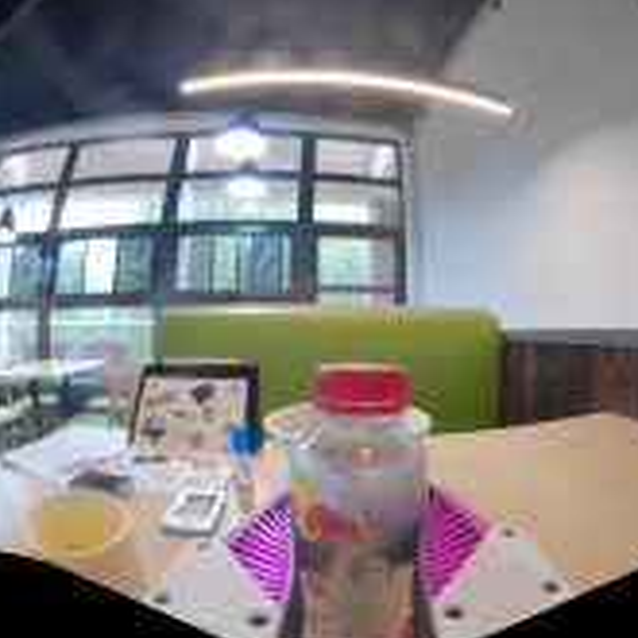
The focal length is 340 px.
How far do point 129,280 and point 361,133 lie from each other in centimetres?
268.9

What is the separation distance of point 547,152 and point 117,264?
344.7 cm

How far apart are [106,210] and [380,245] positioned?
287.8 centimetres

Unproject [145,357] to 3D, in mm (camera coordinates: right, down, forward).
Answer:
(-1683, 326, 2926)

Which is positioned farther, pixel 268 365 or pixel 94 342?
pixel 94 342

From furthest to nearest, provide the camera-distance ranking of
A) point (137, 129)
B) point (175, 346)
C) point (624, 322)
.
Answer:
point (137, 129) > point (175, 346) > point (624, 322)

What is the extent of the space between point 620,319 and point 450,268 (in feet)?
4.629

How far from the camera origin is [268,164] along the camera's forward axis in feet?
10.315

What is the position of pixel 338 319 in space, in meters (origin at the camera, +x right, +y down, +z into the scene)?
(0.076, -0.001, 1.354)

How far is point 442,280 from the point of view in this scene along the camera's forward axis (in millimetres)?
2309

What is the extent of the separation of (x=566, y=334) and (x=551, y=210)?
0.574 m

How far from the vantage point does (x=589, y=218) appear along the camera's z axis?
3.187 ft

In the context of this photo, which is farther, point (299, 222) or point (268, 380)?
point (299, 222)

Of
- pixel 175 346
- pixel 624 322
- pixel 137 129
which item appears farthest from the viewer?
pixel 137 129

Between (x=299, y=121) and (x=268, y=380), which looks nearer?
(x=268, y=380)

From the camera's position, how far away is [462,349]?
1.428 meters

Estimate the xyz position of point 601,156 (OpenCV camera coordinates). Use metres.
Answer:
(1.066, -0.694, 0.835)

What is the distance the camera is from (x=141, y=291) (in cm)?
289.7

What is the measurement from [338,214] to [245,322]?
2.305m

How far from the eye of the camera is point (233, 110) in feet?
9.181

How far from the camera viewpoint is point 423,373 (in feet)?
4.550

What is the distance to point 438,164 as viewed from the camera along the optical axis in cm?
233.6

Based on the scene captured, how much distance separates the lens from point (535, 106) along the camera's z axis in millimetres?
1172
